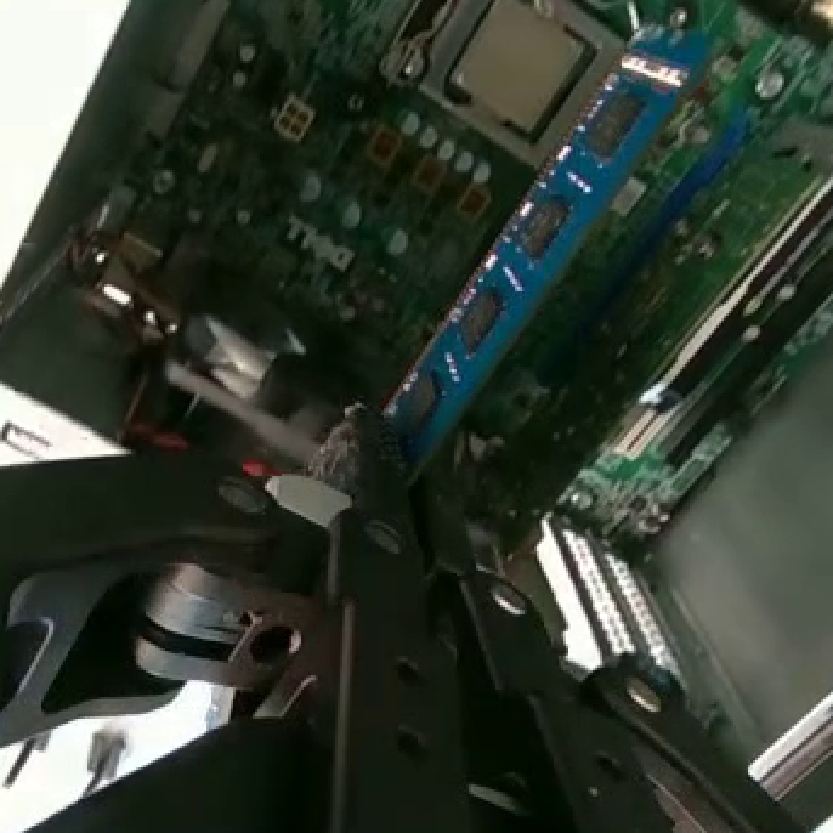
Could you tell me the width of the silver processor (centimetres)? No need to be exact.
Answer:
Roughly 3 centimeters.
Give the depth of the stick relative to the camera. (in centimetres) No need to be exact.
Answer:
Close to 15 centimeters.
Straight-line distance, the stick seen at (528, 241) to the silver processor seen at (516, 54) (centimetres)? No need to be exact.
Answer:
19 centimeters or so.
